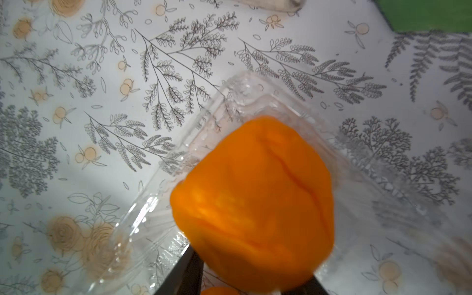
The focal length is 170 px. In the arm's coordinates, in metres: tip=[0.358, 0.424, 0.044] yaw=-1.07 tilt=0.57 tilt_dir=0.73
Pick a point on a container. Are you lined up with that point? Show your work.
Container: at (379, 207)
Spot straight below the gripper: (244, 225)
Error right in the image ≈ 0.092 m
Error up in the image ≈ 0.016 m
Image right, in the arm's axes = (cos(yaw), sin(yaw)) = (cos(-1.07), sin(-1.07)) = (0.480, -0.877)
Image up, in the arm's axes = (-sin(yaw), cos(yaw)) = (0.877, 0.480)
Move = error right × image right + error up × image up = 0.092 × (0.480, -0.877) + 0.016 × (0.877, 0.480) = (0.058, -0.073) m
Target = tip + move = (0.358, 0.424) + (0.058, -0.073) = (0.416, 0.351) m
Distance to move = √(0.058² + (-0.073)²) = 0.093 m
Lined up (within 0.02 m)? 0.093 ≥ 0.02, so no
